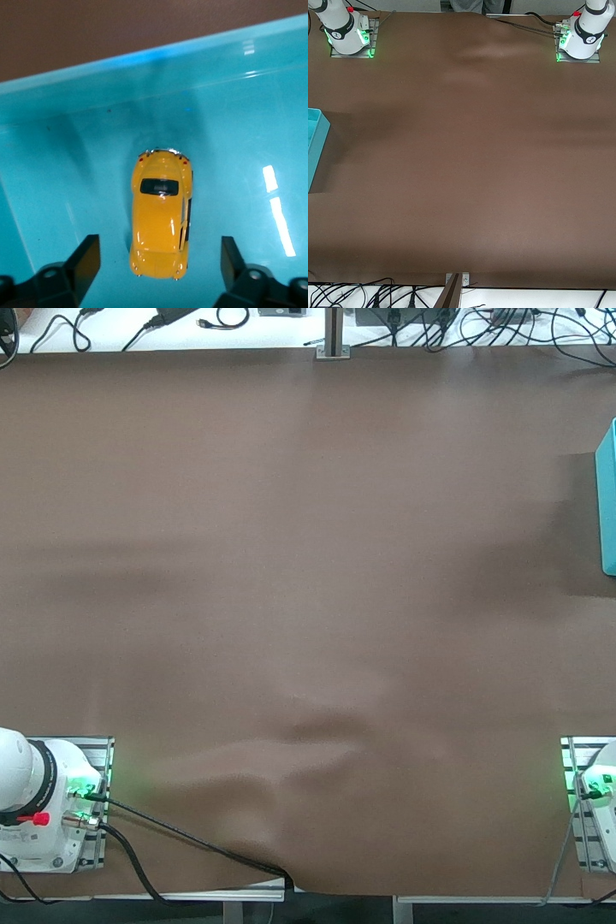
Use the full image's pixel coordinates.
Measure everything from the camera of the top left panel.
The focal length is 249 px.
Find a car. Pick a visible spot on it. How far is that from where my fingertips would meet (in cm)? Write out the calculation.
Where the fingertips would meet: at (162, 245), depth ≈ 16.4 cm
Car: at (160, 215), depth ≈ 17.4 cm
Ahead = object depth - fingertip depth = 17.4 - 16.4 = 1.0 cm
Right of the fingertips ≈ -0.2 cm
Down from the fingertips ≈ -1.7 cm
Straight-line distance = sqrt(ahead^2 + right^2 + down^2) = sqrt(1.0^2 + (-0.2)^2 + (-1.7)^2) = 2.0 cm
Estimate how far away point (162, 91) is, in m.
0.188
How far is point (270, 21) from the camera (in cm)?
17.5
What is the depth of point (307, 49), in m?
0.158
